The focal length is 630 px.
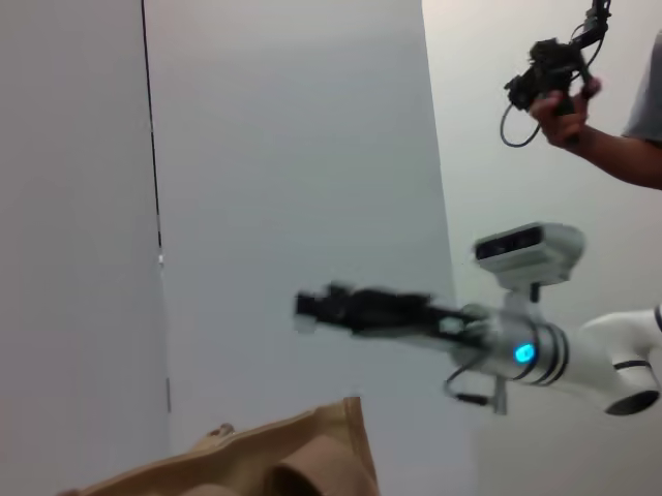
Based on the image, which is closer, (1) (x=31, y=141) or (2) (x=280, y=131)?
(1) (x=31, y=141)

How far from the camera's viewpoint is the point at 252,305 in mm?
882

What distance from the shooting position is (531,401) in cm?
202.1

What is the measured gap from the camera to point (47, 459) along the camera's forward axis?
0.642m

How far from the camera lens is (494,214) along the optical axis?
2468 millimetres

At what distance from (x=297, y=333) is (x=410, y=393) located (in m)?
0.172

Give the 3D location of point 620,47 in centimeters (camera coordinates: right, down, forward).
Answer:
(92.8, -64.1, 199.3)

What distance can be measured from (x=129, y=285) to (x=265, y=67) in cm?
36.1

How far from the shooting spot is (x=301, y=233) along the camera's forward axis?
87.9 cm

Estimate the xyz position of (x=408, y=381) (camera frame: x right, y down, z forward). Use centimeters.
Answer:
(11.2, 17.4, 84.0)

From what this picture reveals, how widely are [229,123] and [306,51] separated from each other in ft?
0.494

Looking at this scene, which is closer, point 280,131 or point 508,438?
point 280,131

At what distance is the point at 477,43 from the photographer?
2.548 metres

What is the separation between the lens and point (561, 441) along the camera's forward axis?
1.997m

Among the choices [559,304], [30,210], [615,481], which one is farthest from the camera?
[559,304]

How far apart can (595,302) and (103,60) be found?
6.517ft

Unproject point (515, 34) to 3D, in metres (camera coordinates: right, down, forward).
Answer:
(0.763, -0.864, 2.532)

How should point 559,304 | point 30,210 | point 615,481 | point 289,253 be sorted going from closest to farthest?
point 30,210, point 289,253, point 615,481, point 559,304

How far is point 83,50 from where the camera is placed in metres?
0.796

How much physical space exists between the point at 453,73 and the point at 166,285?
1.966 meters

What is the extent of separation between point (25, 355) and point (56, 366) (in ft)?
0.148

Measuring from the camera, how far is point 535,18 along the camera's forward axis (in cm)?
253.4

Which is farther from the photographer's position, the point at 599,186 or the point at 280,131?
the point at 599,186
